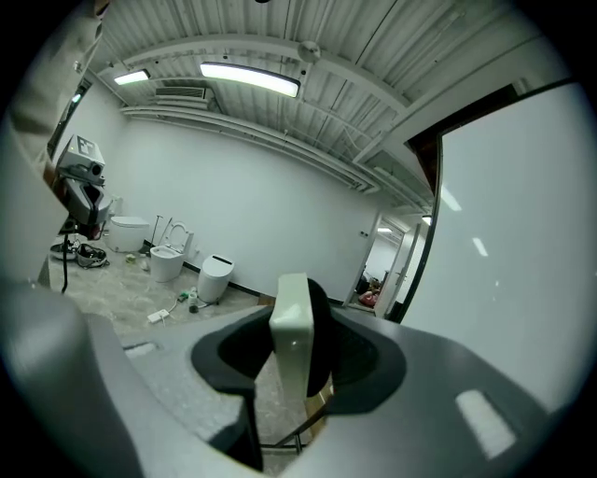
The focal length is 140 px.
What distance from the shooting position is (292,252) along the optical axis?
2406mm

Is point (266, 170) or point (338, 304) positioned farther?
point (338, 304)

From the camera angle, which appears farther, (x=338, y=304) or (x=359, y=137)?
(x=338, y=304)

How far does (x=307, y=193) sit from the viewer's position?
2.403m

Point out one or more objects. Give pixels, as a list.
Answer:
- whiteboard (522, 233)
- eraser (291, 335)

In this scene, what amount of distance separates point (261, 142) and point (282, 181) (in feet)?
2.699

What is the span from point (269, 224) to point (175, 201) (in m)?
1.821

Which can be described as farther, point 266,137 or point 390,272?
point 390,272

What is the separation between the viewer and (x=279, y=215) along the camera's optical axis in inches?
92.10

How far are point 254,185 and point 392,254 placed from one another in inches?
187.93

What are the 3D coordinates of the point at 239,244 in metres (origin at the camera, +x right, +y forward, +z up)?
(-1.017, 2.259, -0.083)

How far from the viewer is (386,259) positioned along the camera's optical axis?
4.351 m

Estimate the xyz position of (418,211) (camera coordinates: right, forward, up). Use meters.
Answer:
(2.420, 2.328, 0.566)

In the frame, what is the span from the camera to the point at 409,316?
0.257 metres

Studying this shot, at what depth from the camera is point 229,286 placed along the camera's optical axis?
2.248 meters

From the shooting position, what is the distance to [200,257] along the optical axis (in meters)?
2.154

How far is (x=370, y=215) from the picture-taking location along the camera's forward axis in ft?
8.668

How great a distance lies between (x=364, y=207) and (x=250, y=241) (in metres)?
2.237
